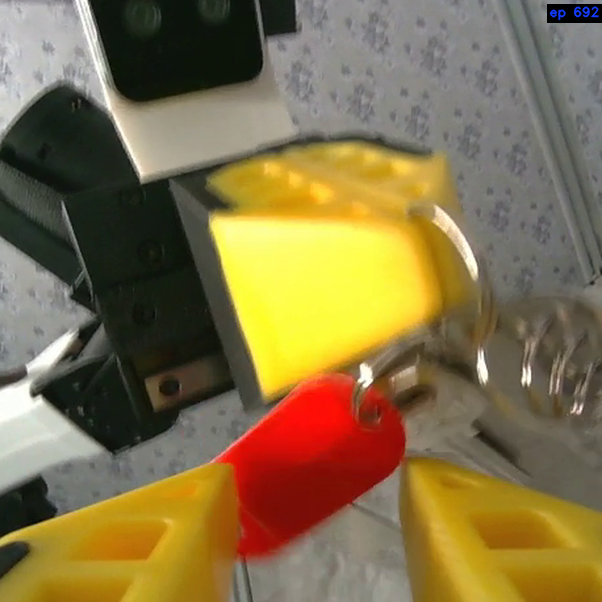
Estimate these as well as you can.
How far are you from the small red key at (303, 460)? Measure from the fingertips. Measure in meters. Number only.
0.007
